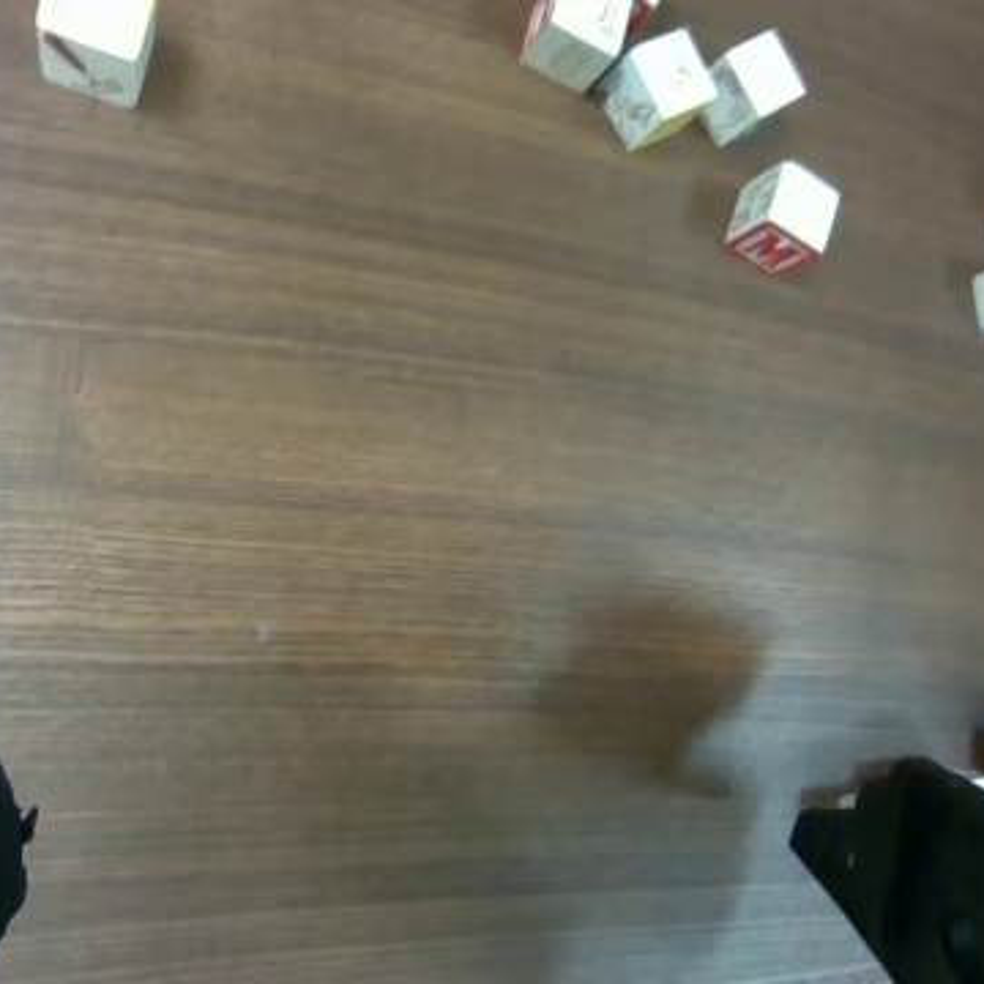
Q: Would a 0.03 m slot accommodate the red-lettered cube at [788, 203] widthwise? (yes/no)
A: No.
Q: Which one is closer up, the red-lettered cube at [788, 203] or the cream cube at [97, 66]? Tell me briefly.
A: the cream cube
